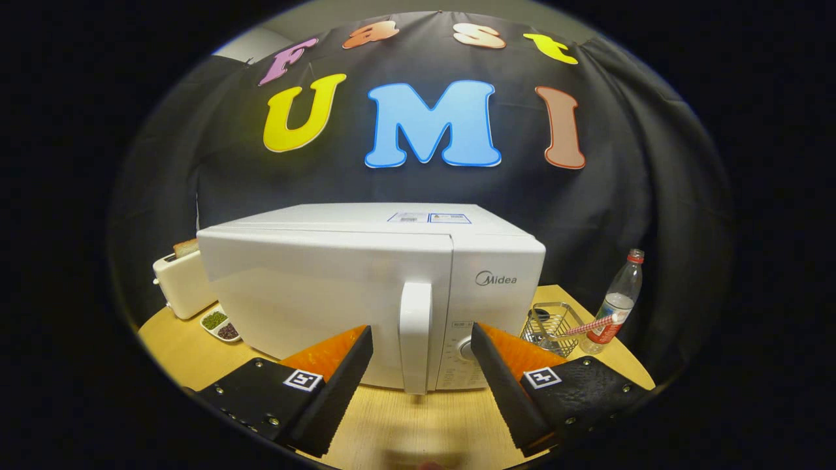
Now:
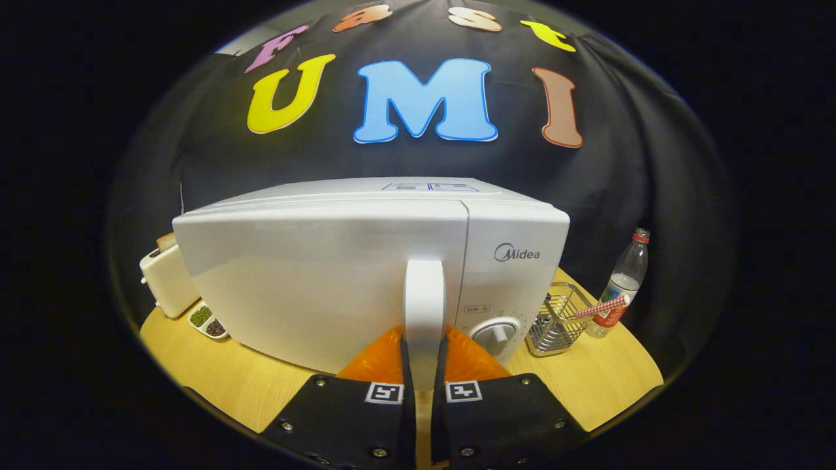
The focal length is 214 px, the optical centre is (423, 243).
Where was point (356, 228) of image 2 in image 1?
[363, 258]
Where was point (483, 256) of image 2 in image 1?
[466, 280]
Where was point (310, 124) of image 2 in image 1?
[324, 145]
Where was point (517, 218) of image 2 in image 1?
[497, 250]
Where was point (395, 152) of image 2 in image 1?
[404, 176]
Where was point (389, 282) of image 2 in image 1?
[387, 299]
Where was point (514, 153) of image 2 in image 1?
[518, 176]
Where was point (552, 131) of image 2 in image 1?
[555, 153]
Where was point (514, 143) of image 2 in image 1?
[518, 166]
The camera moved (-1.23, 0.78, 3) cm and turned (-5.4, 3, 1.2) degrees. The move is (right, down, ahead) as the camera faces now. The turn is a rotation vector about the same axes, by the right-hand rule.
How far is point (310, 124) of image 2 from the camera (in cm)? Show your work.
Match in image 1: (324, 145)
Lens distortion: too large to triangulate
Estimated depth ≈ 41.8 cm
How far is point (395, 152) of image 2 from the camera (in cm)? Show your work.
Match in image 1: (404, 176)
Lens distortion: too large to triangulate
Estimated depth ≈ 45.8 cm
